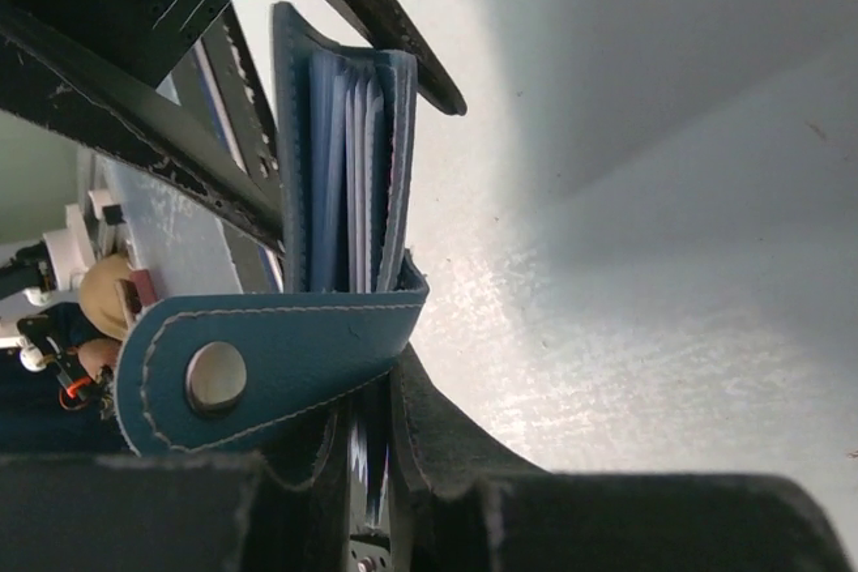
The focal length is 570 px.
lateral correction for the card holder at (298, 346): Left
